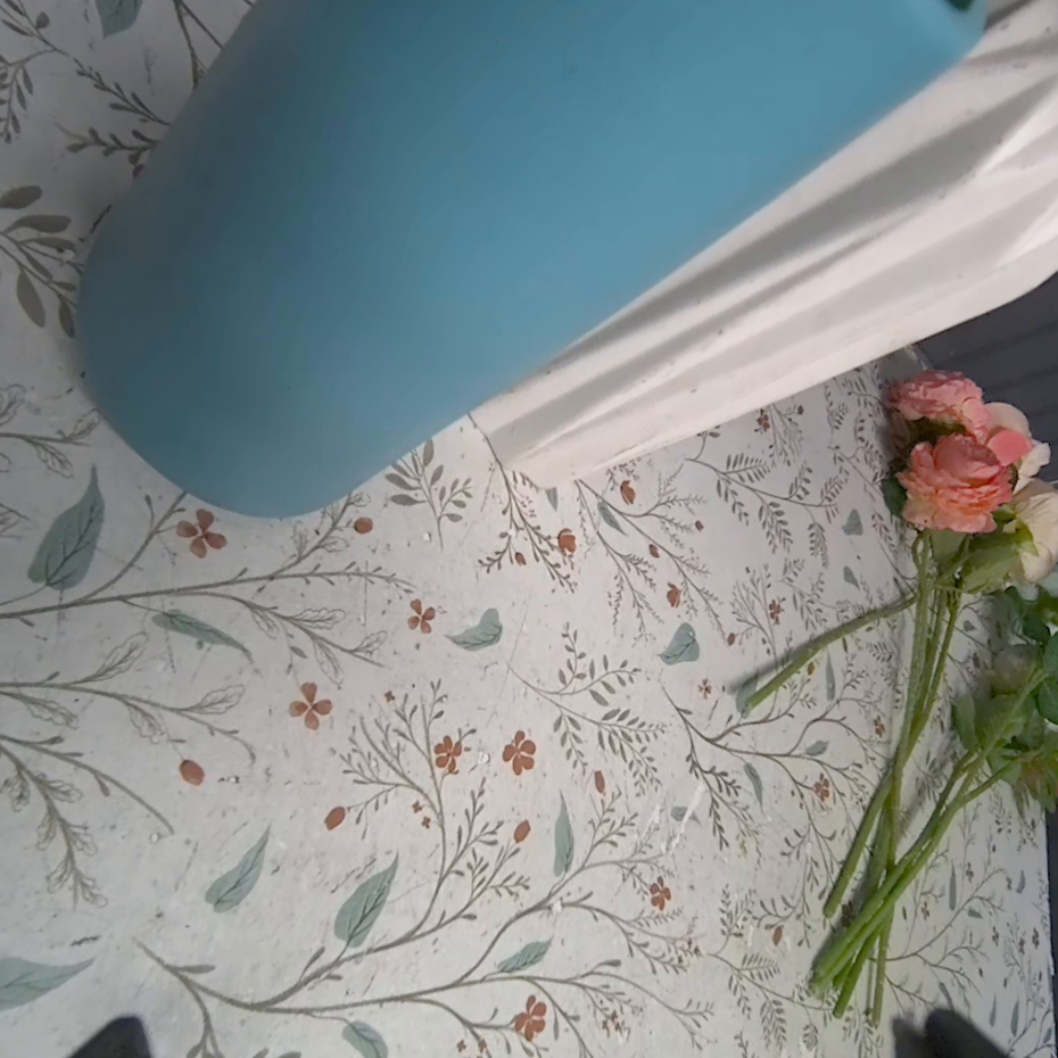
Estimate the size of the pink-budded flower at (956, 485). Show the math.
True size ≈ 6.8 cm
Edge pixels: (956, 435), (956, 531)
Size in pixels = 531 - 435 = 96 px
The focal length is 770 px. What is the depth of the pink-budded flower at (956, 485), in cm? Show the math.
Distance = focal length * true size / size in pixels = 770 * 6.8 / 96 = 54.5 cm
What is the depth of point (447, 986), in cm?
27.8
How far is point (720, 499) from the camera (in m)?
0.44
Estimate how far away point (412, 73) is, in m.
0.12
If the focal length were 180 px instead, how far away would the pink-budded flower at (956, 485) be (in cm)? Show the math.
Distance = focal length * true size / size in pixels = 180 * 6.8 / 96 = 12.8 cm
